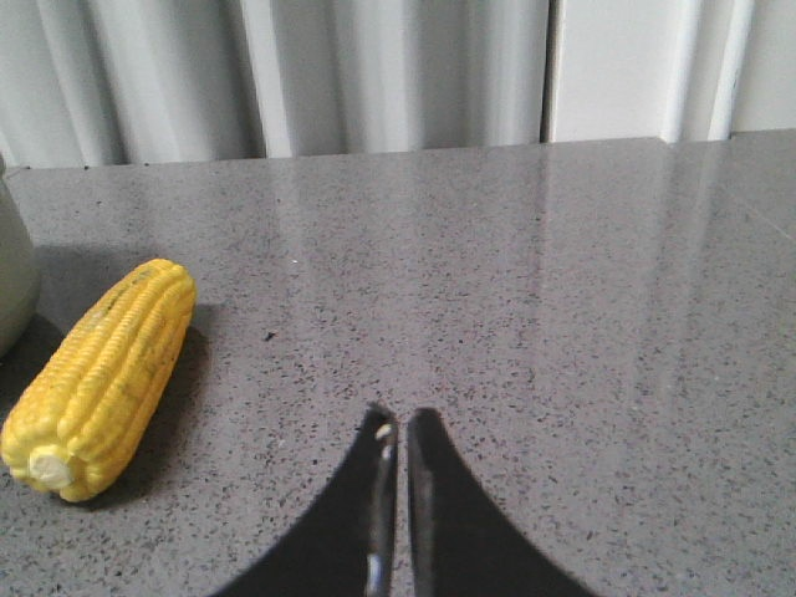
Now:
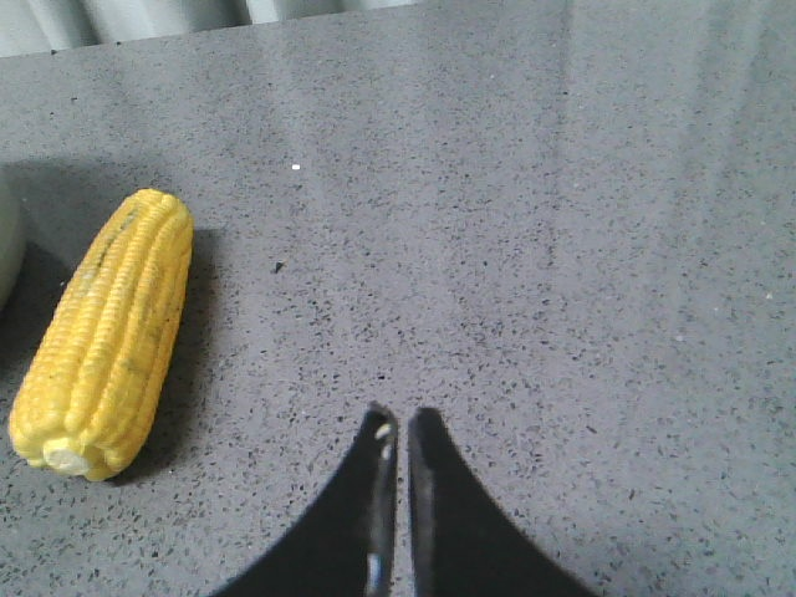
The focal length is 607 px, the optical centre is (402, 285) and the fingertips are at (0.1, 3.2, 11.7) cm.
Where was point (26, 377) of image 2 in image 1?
[27, 389]
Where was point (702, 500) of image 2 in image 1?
[655, 543]
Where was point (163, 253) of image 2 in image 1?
[168, 307]
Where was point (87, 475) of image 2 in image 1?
[64, 492]
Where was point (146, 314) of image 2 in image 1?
[145, 351]
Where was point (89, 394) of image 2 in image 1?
[84, 405]
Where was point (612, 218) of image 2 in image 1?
[576, 312]
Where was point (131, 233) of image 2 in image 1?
[141, 287]
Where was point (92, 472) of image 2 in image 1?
[70, 488]
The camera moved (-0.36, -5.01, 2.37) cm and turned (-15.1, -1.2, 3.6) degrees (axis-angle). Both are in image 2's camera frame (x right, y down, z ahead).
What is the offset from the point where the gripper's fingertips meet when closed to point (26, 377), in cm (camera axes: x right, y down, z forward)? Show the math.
Match in image 1: (27, 389)
Lens distortion: small
Corrected for the turn = (27, 389) rotated by (15.1, 1.2, -3.6) degrees = (52, 250)
Shift in y = 250 − 377 = -127 px
Pixels from centre = 250 − 285 = -35 px
Depth = (focal length × move down − pixels from centre × move ahead) / shift = (607 × (-5.01) − (-35) × 2.37) / (-127) = (-3041.07 − (-82.95)) / (-127) = -2958.12 / (-127) = 23.3 cm
Right of the camera = (x − centre x) × depth / focal length = (26 − 402) × 23.3 / 607 = -14.4 cm
Down from the camera = (y − centre y) × depth / focal length = (377 − 285) × 23.3 / 607 = 3.5 cm
Offset = (right, down, depth) − fingertips = (-14.4, 3.5, 23.3) − (0.1, 3.2, 11.7) = (-14.5, 0.3, 11.6) cm
Would closing now pinch that exact spot? no
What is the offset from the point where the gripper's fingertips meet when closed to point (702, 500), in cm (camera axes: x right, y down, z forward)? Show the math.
Match in image 1: (655, 543)
Lens distortion: small
Corrected for the turn = (655, 543) rotated by (15.1, 1.2, -3.6) degrees = (662, 356)
Shift in y = 356 − 500 = -144 px
Pixels from centre = 356 − 285 = 71 px
Depth = (focal length × move down − pixels from centre × move ahead) / shift = (607 × (-5.01) − 71 × 2.37) / (-144) = (-3041.07 − 168.27) / (-144) = -3209.34 / (-144) = 22.3 cm
Right of the camera ≈ 10.9 cm
Down from the camera ≈ 7.8 cm
Offset = (right, down, depth) − fingertips = (10.9, 7.8, 22.3) − (0.1, 3.2, 11.7) = (10.8, 4.6, 10.6) cm
Would closing now pinch that exact spot? no
